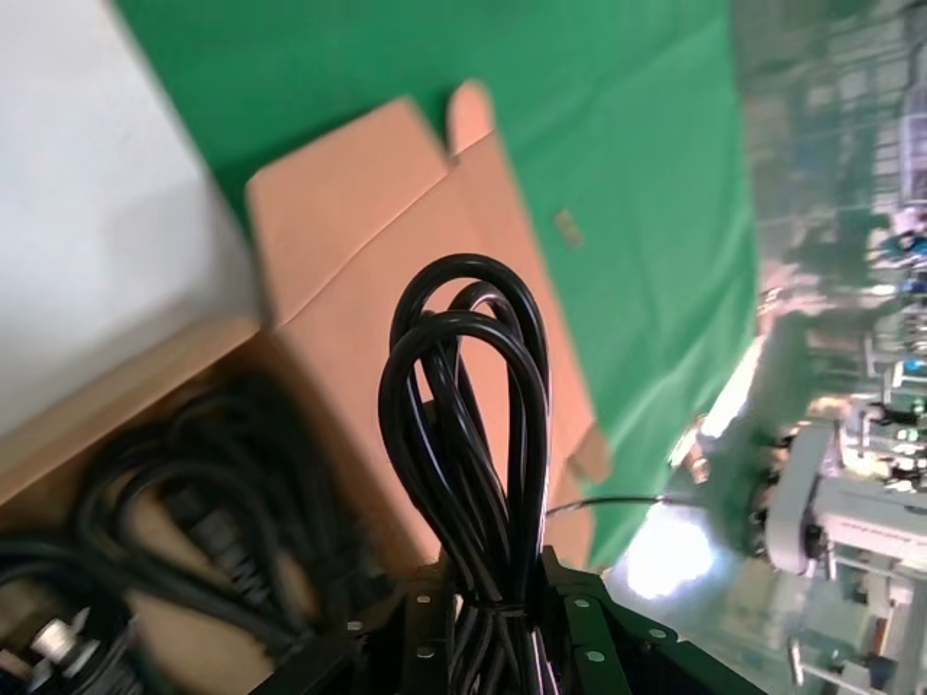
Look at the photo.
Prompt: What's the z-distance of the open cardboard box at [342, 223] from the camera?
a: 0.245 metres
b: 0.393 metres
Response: a: 0.245 metres

